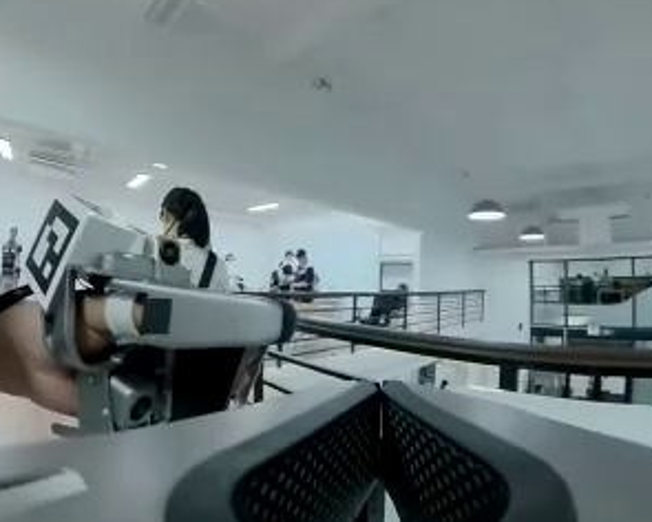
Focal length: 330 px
deeper of the point at 513,3 and the point at 341,235: the point at 341,235
the point at 224,129 depth estimate: 3.47 m
deeper of the point at 569,361 and the point at 604,36: the point at 604,36
camera-to-point at 580,131 distance: 3.94 m
the point at 631,158 distance from lens: 4.19 m
Euclidean distance the point at 580,131 to the point at 569,361: 4.96 m
